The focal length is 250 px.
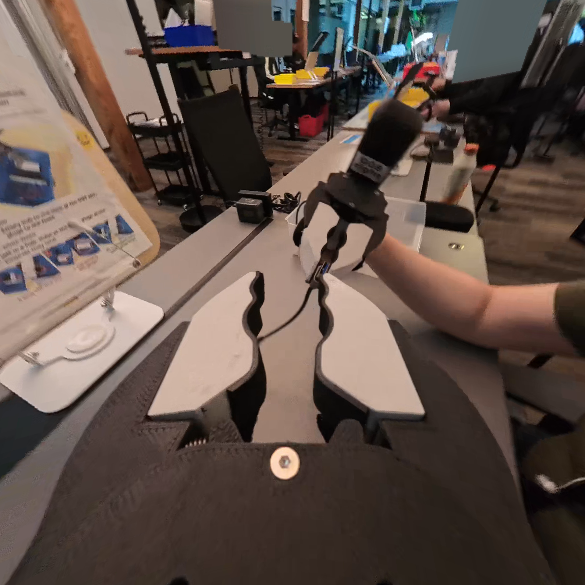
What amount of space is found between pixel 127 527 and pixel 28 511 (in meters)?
0.42

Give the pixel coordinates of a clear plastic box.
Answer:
(408, 215)

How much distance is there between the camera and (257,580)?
37mm

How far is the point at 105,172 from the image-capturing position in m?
0.37

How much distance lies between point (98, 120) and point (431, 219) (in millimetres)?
3079

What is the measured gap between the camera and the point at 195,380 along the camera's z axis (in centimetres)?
7.1

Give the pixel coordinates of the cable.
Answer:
[297,314]

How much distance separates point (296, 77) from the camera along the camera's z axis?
3848 mm

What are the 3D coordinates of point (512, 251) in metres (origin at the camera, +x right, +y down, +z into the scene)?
(1.608, -0.299, 1.792)

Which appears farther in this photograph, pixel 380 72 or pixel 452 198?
pixel 380 72

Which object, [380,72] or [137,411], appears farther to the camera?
[380,72]

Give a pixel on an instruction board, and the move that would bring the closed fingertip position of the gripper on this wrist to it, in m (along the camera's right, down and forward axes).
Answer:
[72, 221], offset (-0.297, -0.087, 0.189)

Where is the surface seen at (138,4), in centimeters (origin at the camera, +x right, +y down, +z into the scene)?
(-239.5, -448.4, 381.6)

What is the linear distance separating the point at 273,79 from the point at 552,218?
4.06 m

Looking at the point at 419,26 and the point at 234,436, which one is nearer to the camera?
the point at 234,436

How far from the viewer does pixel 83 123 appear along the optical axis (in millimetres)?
3511

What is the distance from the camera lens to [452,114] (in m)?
1.63

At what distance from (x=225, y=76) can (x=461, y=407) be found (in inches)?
258.90

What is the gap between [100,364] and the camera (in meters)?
0.41

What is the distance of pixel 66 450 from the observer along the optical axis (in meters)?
0.33
